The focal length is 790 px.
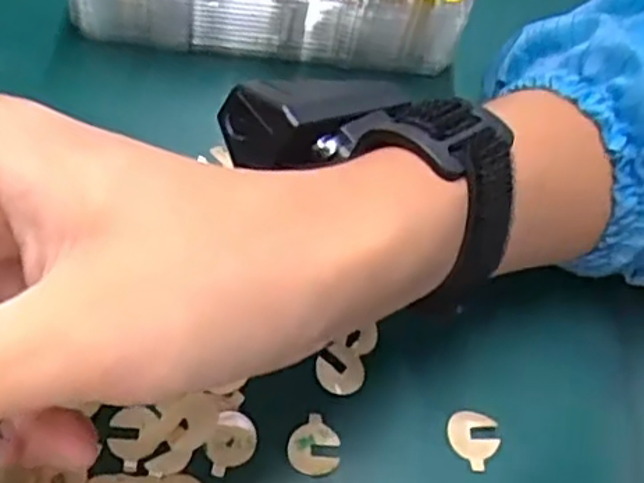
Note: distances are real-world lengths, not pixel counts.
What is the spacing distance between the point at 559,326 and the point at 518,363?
2.5 cm

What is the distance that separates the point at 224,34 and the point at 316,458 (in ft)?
0.603

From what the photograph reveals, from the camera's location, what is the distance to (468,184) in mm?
224

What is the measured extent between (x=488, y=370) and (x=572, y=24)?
12.8 cm

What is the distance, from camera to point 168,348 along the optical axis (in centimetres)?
16.8

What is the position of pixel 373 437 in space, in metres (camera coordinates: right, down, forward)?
(0.017, 0.067, 0.272)

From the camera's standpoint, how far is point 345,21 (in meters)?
0.333

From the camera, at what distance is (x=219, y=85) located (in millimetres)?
366

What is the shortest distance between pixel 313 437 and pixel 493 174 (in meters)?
0.107

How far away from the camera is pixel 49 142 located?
176mm

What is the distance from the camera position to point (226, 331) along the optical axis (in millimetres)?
177

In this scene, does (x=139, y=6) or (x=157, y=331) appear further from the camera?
(x=139, y=6)

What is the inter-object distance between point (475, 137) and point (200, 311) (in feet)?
0.338

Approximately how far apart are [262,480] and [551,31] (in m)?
0.189

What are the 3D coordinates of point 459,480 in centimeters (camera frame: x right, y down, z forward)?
(4.6, 7.9, 26.7)

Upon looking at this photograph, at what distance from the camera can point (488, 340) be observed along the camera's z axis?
0.295 metres

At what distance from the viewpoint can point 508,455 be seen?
0.895ft

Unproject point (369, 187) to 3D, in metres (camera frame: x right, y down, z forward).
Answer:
(0.013, -0.015, 0.214)

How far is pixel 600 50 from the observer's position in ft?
0.871
